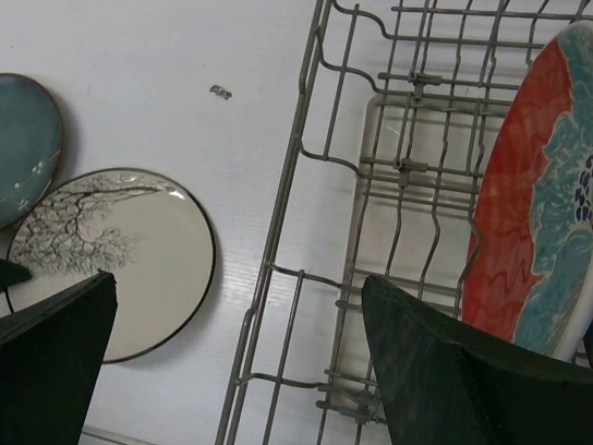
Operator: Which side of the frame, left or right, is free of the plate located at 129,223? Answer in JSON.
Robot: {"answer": "right"}
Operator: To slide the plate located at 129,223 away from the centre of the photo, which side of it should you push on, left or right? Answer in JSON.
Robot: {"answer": "right"}
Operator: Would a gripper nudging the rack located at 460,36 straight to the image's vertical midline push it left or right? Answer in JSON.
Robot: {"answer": "left"}
